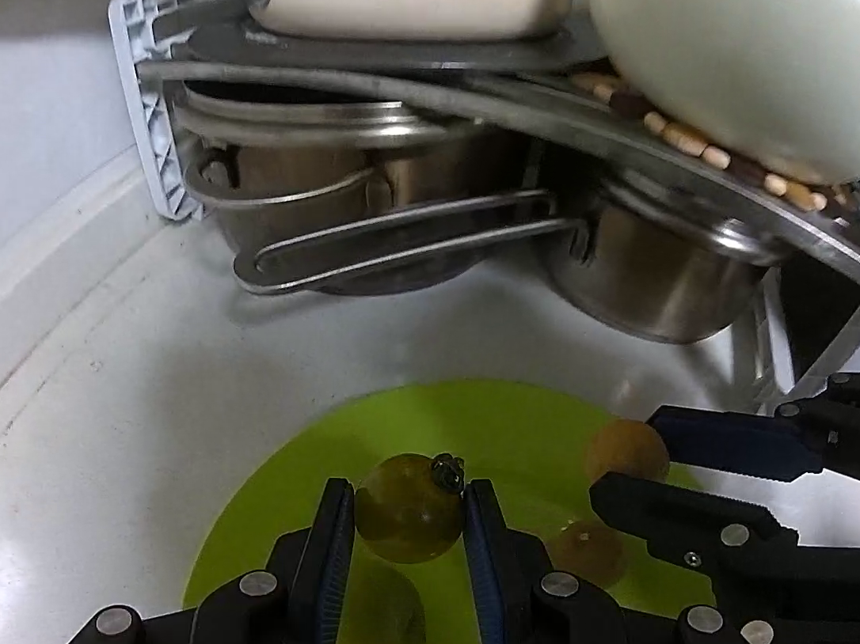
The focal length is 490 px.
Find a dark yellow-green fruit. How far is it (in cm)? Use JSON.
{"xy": [408, 507], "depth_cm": 11.1}
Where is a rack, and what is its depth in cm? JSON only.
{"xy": [153, 110], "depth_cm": 22.2}
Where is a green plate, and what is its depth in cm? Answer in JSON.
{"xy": [493, 422], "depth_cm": 20.3}
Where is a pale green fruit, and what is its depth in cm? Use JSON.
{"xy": [386, 612], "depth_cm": 12.7}
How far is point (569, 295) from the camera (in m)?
0.268
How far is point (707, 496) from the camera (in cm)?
10.1
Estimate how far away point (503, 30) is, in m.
0.169
